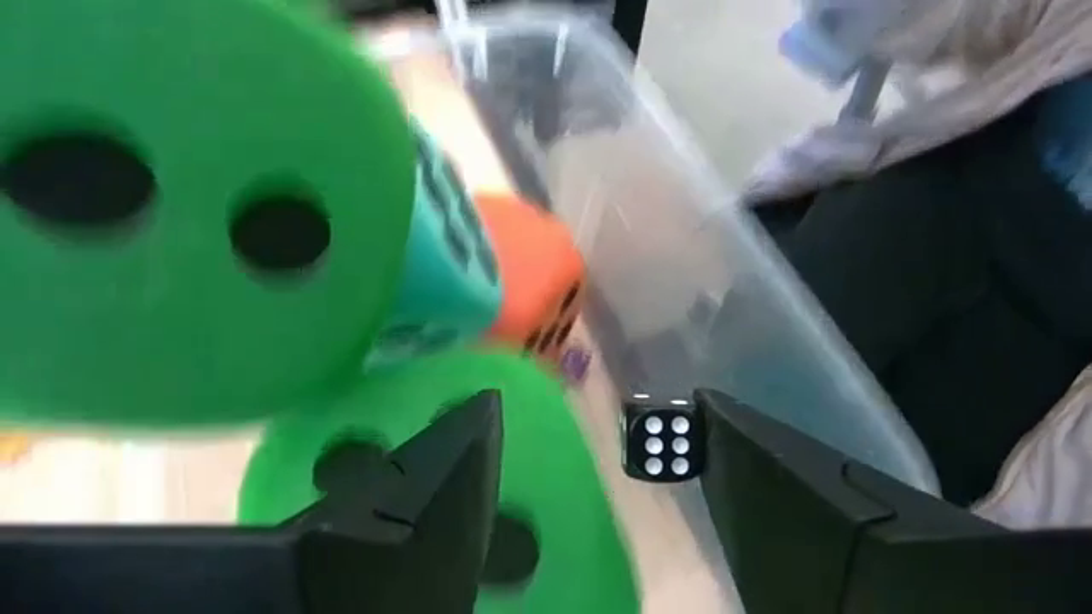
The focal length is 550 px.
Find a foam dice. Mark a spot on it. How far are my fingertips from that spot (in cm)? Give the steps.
Where the fingertips would meet: pixel (601, 408), depth ~ 11.0 cm
Foam dice: pixel (661, 423), depth ~ 10.0 cm
Ahead = object depth - fingertip depth = 10.0 - 11.0 = -1.0 cm
Right of the fingertips ~ 1.0 cm
Down from the fingertips ~ 0.1 cm
Total distance = sqrt(ahead**2 + right**2 + down**2) = sqrt((-1.0)**2 + 1.0**2 + 0.1**2) = 1.4 cm
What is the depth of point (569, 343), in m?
0.31
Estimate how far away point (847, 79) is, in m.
0.63
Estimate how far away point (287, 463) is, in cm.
12.0
